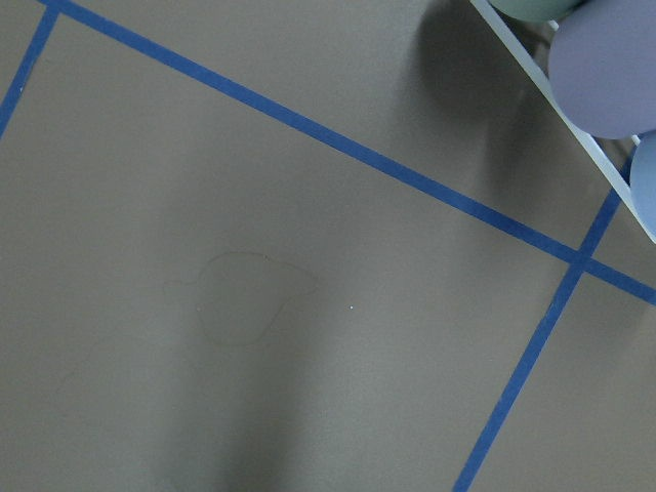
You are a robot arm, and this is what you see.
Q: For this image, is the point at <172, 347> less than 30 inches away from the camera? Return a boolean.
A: true
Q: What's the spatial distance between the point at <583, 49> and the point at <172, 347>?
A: 11.9 inches
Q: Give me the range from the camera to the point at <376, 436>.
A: 12.8 inches
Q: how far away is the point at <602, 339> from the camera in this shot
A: 12.5 inches
